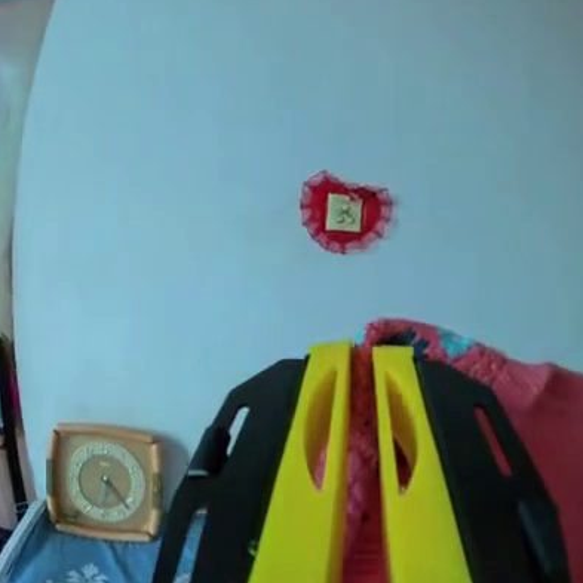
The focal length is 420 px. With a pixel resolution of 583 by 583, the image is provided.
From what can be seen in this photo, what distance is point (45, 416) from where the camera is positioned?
1.13 m

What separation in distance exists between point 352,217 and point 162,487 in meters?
0.99

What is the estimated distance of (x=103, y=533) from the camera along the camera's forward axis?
1.10m

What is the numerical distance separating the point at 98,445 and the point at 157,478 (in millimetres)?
209

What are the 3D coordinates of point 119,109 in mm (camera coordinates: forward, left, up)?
(1026, 460, 486)

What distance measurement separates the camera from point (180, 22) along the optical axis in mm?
1006

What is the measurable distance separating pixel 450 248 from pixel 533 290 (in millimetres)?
377

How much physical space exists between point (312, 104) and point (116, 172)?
1.776 feet

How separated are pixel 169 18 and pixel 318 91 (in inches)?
17.89

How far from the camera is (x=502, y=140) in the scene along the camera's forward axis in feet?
3.85

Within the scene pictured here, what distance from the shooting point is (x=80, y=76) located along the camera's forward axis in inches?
39.14

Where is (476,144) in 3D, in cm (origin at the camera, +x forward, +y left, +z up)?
(116.3, -54.5, 46.6)

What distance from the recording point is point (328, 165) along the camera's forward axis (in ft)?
3.67

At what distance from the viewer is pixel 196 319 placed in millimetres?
1144

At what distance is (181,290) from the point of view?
1.13m

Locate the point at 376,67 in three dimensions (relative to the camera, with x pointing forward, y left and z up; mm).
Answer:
(1087, -214, 638)

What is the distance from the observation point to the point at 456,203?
1.19 metres

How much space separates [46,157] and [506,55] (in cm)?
138.0
